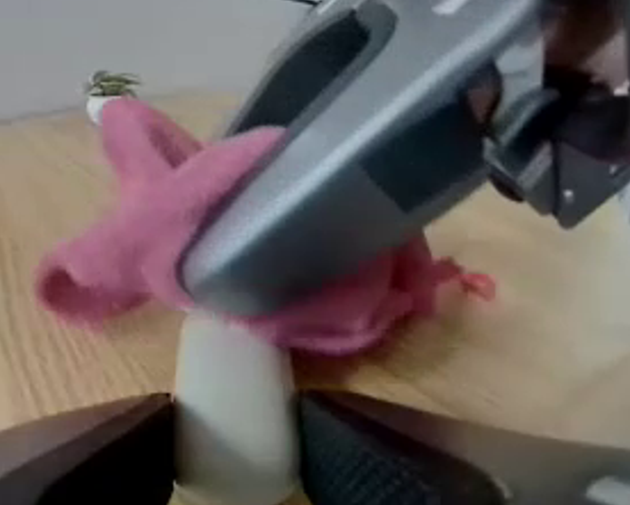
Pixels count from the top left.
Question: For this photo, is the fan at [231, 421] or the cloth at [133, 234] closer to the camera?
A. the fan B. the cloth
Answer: A

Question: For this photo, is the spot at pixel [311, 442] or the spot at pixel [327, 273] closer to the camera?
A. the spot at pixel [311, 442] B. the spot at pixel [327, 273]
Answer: A

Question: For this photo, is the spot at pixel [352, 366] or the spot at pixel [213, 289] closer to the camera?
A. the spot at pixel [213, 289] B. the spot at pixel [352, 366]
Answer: A

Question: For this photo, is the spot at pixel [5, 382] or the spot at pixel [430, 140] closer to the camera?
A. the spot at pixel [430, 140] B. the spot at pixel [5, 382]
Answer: A

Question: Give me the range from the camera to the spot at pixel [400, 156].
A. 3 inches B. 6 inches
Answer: A

